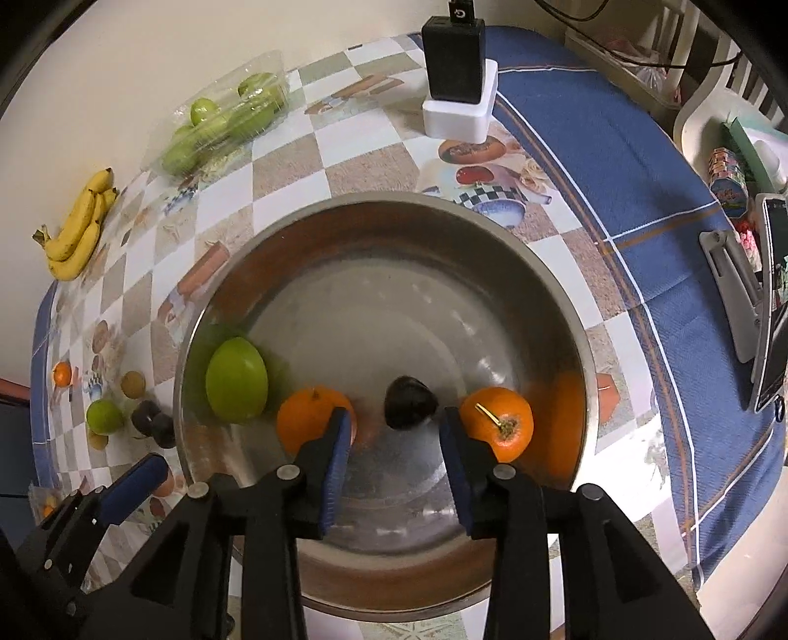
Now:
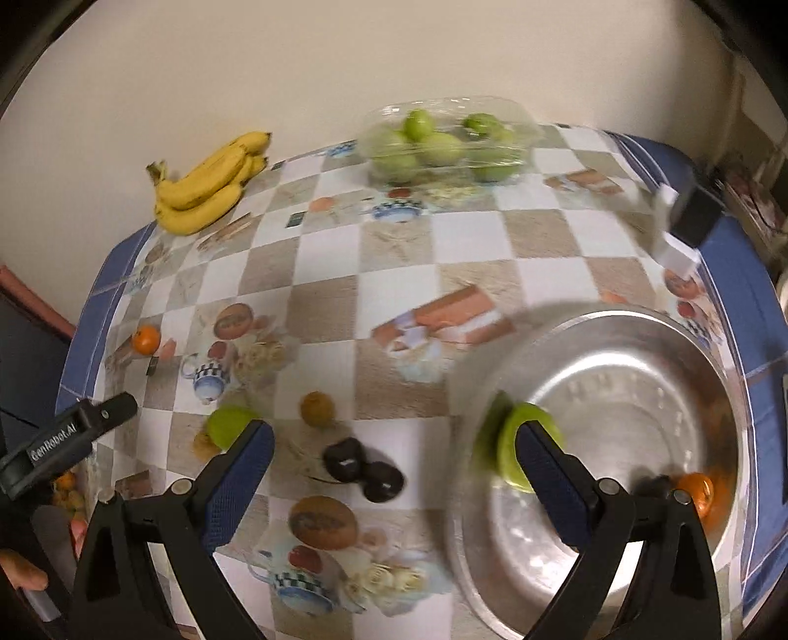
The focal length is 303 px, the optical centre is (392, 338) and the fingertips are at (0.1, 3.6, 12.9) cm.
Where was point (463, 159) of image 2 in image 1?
[222, 128]
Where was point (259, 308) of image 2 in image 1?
[110, 320]
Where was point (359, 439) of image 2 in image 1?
[155, 400]
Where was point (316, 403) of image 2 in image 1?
[126, 381]
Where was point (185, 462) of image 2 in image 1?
[96, 457]
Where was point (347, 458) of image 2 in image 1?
[146, 416]
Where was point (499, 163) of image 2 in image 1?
[246, 117]
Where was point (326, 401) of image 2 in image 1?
[136, 377]
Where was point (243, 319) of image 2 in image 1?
[104, 332]
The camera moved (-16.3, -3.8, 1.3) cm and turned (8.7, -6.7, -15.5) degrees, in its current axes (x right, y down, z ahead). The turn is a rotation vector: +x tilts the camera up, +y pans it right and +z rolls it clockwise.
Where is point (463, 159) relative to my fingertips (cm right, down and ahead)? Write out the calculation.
In image 1: (222, 128)
Lens distortion: too large to triangulate
Depth ≈ 24.9 cm
Right of the camera ≈ 6.8 cm
Down from the camera ≈ -17.3 cm
From the fingertips = (right, down, depth) - fingertips = (6.8, -17.3, 24.9) - (0.1, 3.6, 12.9) = (6.7, -20.9, 12.0) cm
Between the fingers? no
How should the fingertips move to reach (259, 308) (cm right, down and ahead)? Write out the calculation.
In image 1: (110, 320)
Lens distortion: too large to triangulate
Depth ≈ 26.8 cm
Right of the camera ≈ -12.7 cm
Down from the camera ≈ -2.9 cm
From the fingertips = (right, down, depth) - fingertips = (-12.7, -2.9, 26.8) - (0.1, 3.6, 12.9) = (-12.8, -6.5, 13.9) cm
Between the fingers? no
